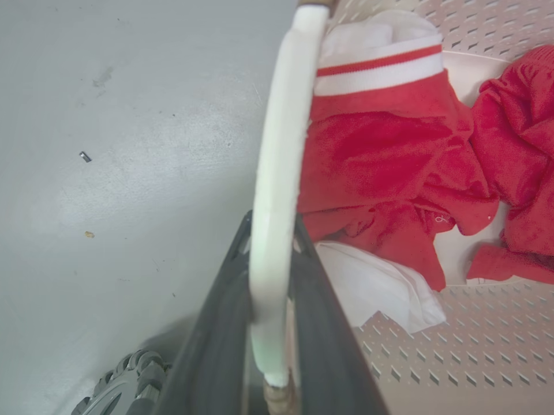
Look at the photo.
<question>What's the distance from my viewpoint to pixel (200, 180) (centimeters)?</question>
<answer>26.9 cm</answer>
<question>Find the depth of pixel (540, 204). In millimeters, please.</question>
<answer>207 mm</answer>
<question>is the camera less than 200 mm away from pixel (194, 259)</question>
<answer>No</answer>
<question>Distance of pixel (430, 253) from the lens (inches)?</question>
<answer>9.2 in</answer>
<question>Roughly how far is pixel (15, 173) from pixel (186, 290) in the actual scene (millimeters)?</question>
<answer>210 mm</answer>
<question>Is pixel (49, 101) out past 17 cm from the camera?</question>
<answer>Yes</answer>
